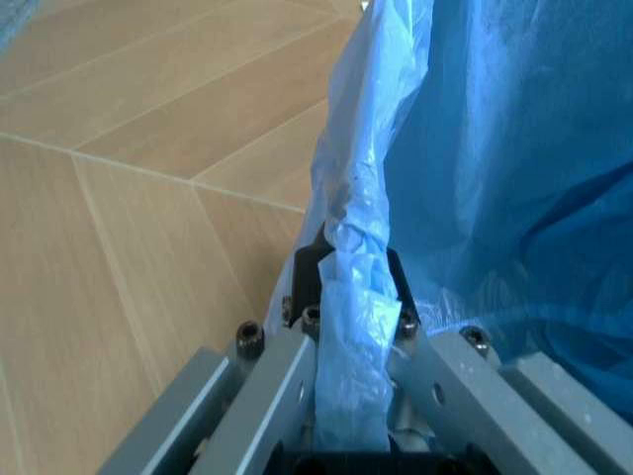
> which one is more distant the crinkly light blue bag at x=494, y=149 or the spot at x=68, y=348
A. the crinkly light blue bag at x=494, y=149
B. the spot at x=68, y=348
B
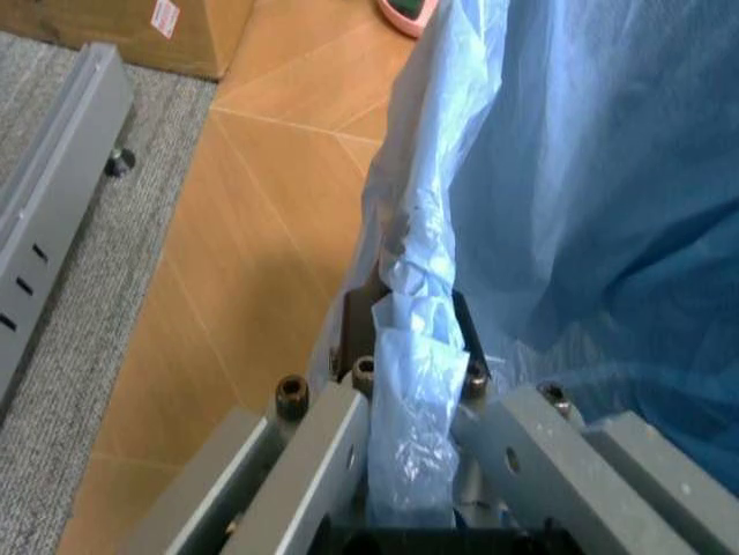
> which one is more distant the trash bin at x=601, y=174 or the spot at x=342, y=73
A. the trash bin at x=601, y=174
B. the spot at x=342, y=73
B
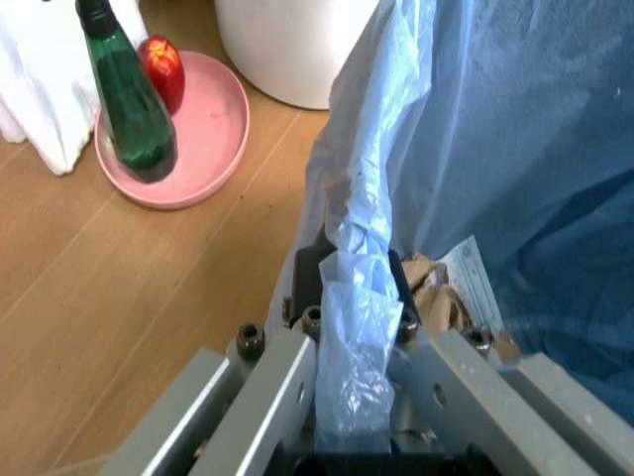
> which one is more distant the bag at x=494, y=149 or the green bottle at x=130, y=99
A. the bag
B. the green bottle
B
